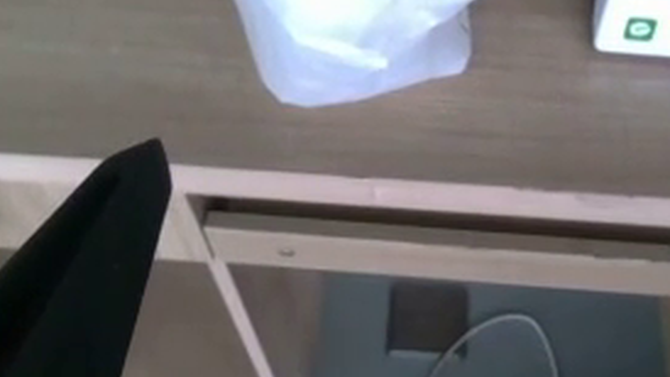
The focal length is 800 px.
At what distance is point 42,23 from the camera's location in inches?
21.37

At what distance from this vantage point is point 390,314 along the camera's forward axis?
3.861ft

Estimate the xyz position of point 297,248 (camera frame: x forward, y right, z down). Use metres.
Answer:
(0.584, -0.026, 0.044)

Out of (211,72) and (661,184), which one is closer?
(661,184)

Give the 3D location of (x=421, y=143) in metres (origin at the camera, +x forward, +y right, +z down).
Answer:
(0.471, 0.052, -0.026)

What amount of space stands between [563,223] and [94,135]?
1.033 ft

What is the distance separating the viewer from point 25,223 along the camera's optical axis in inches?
22.63

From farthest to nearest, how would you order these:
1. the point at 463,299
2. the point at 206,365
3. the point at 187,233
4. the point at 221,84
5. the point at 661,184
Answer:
the point at 463,299 > the point at 206,365 > the point at 187,233 > the point at 221,84 > the point at 661,184

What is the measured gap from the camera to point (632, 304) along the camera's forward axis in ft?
3.787

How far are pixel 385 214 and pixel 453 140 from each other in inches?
4.46

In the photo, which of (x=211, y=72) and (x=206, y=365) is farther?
(x=206, y=365)

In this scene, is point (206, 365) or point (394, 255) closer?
point (394, 255)

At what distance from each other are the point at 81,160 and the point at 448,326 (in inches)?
30.55

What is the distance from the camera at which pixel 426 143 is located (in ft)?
1.546

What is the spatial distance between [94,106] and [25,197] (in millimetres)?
90

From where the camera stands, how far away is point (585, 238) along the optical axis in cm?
54.6

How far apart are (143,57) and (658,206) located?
328 mm

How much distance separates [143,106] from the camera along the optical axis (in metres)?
0.499

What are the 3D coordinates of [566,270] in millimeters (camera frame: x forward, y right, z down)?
(568, 167, 60)

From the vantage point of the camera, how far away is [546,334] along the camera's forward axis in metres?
1.150

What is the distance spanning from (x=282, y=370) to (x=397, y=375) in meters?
0.261

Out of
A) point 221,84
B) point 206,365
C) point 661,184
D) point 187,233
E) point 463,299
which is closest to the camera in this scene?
point 661,184

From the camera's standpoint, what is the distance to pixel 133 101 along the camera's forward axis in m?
0.501
